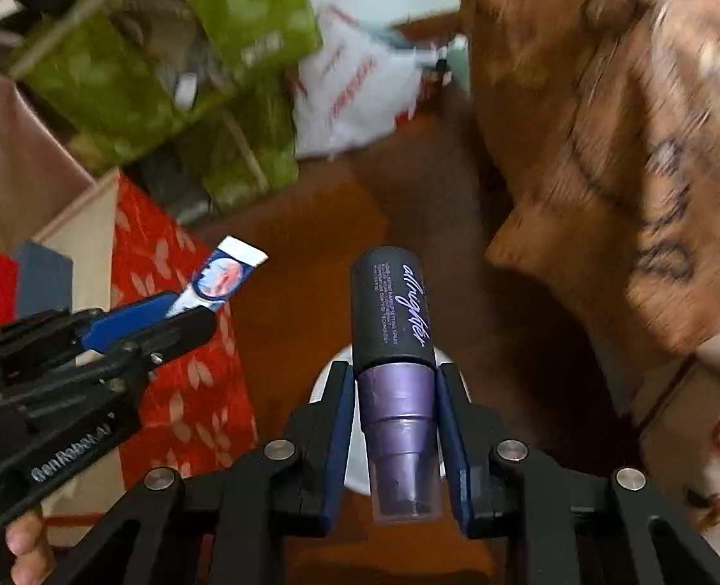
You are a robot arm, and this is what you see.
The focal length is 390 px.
<question>What's the range from the camera to the blanket at (688,113)? (Unit: meters) Number only.</question>
<answer>0.16</answer>
<question>What's the range from the camera to the spray bottle at (394,362)? (Unit: meters) Number only.</question>
<answer>0.11</answer>
<question>What's the range from the camera to the tube at (222,275)? (Unit: meters) Number only.</question>
<answer>0.19</answer>
<question>What's the range from the camera to the spot at pixel (429,148)? (Unit: meters) Number only.</question>
<answer>0.78</answer>
<question>What's the range from the camera to the spot at pixel (177,81)? (Unit: meters) Number only.</question>
<answer>0.47</answer>
<question>What's the range from the camera to the spot at pixel (716,255)? (Unit: meters) Number only.</question>
<answer>0.18</answer>
